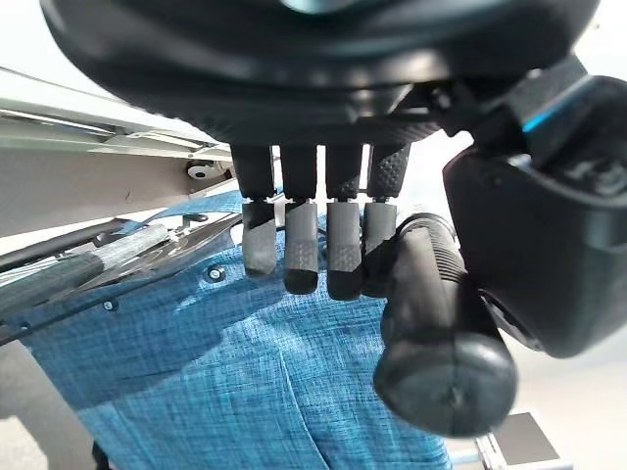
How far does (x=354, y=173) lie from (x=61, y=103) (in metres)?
0.268

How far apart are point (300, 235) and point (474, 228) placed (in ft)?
0.248

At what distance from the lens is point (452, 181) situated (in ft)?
0.224

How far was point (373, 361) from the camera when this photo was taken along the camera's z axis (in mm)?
236

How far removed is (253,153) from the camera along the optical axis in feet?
0.365

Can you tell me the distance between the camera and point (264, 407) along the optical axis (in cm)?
25.9

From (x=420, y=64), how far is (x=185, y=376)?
306mm

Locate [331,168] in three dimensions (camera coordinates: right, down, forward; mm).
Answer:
(2, -31, 117)

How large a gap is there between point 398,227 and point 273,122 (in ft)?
0.242

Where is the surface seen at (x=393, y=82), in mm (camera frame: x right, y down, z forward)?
(13, -31, 57)

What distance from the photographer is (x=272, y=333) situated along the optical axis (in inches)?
10.13

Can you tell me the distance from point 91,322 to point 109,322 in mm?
18

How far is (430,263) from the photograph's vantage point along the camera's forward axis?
0.284ft

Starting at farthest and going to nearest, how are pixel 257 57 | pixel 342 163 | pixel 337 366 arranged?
pixel 337 366 > pixel 342 163 > pixel 257 57

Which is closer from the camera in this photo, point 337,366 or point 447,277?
point 447,277

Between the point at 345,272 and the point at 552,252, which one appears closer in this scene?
the point at 552,252

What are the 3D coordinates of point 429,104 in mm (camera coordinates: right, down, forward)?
(24, -33, 69)

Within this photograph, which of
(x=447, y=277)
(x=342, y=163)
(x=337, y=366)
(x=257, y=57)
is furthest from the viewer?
(x=337, y=366)

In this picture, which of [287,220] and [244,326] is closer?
[287,220]

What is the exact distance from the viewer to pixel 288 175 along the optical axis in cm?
12.2

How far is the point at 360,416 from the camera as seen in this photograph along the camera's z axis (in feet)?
0.817

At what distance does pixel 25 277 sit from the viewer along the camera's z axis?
0.598ft
